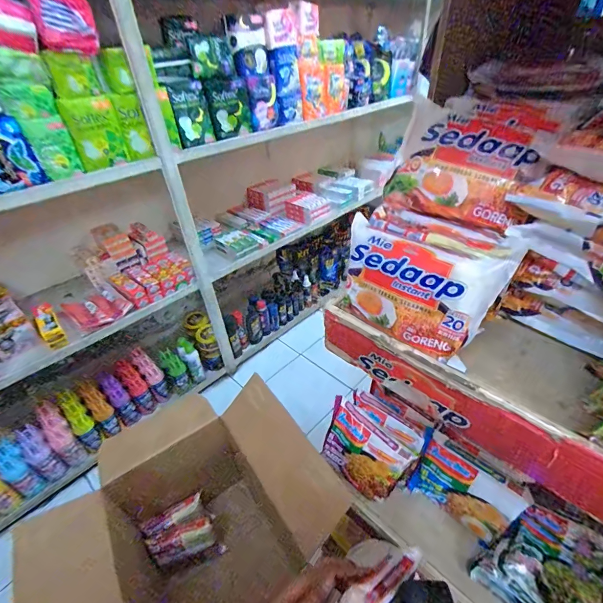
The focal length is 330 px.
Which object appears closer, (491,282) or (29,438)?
(491,282)

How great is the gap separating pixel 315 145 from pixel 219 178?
0.67 metres

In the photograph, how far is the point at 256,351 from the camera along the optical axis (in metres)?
1.52

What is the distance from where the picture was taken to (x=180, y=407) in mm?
768

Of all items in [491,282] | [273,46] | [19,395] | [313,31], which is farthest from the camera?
[19,395]

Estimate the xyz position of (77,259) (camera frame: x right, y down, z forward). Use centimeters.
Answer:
(-81.7, -15.5, 121.6)

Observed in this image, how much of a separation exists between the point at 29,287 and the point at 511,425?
1.42 meters

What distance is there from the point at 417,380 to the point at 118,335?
4.733ft

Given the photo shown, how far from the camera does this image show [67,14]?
0.67 m

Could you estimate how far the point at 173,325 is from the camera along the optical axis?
1.62m

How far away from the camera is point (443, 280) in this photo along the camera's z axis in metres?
0.28

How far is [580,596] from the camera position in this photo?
435 mm

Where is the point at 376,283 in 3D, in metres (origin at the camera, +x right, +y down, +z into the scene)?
(0.073, -0.017, 0.324)

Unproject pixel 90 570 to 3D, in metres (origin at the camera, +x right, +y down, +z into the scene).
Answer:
(-0.355, 0.454, 0.561)

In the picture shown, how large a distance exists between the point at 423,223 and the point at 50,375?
1.47 meters

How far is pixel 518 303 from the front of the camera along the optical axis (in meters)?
0.34

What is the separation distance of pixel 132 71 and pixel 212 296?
0.71m

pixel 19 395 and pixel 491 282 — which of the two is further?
pixel 19 395

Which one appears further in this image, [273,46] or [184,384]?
[184,384]

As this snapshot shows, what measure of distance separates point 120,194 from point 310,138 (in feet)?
3.40

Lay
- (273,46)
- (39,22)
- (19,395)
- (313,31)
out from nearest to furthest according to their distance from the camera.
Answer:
1. (39,22)
2. (273,46)
3. (313,31)
4. (19,395)

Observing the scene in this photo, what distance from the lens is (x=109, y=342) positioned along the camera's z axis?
144.4 cm

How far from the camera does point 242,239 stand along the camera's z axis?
1.30 m
